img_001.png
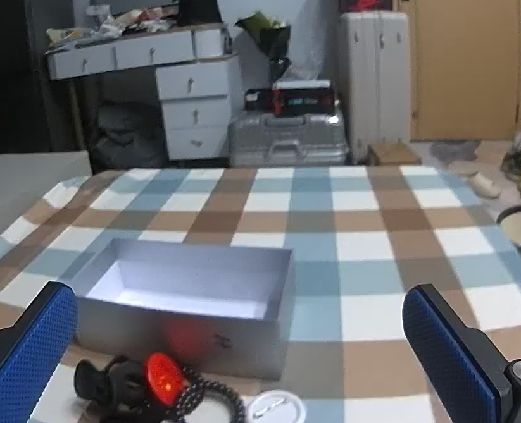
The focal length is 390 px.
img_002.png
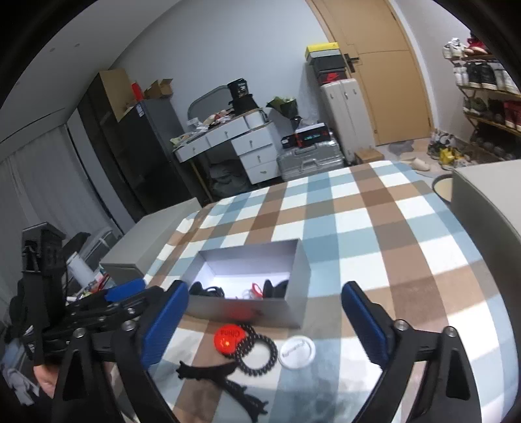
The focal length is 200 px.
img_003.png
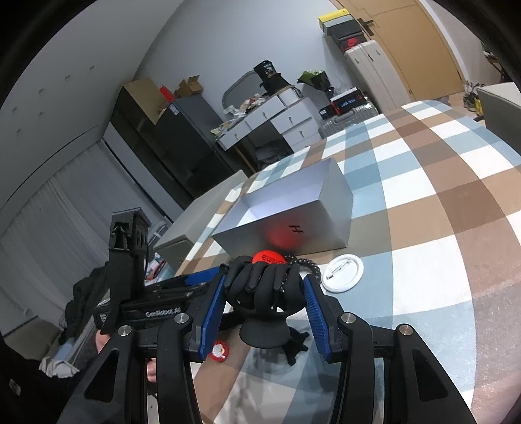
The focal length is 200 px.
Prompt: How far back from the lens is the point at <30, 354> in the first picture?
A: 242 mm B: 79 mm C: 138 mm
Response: B

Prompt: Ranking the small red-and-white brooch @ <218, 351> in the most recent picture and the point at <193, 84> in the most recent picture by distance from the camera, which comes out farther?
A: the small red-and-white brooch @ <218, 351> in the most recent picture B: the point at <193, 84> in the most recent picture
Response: B

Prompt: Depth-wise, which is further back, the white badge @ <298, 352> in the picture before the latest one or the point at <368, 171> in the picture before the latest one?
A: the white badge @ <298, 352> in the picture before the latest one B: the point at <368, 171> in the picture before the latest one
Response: B

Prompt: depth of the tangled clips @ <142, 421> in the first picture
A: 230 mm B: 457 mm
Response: A

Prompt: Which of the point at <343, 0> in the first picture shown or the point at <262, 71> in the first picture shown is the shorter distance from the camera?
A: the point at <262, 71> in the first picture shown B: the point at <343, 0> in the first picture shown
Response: B

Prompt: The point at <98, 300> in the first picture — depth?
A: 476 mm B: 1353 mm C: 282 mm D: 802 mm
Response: C

